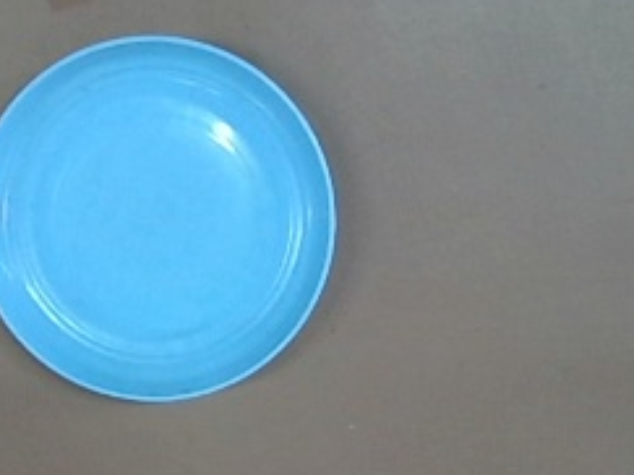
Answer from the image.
Prompt: Before the grasp: does the blue plate at (150, 183) fit within a 4 inches grip aperture? Write 1 for yes and 0 for no.
Response: 0

